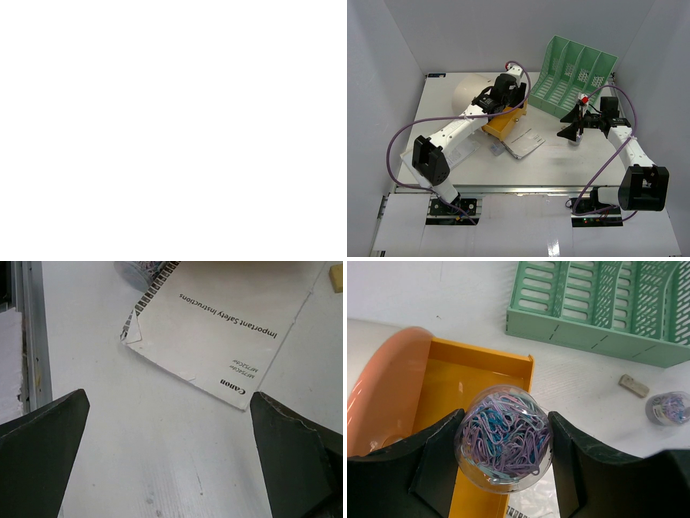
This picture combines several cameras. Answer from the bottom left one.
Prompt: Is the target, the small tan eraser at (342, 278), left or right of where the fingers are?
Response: right

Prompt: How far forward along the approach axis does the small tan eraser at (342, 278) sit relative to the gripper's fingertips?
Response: 0.216 m

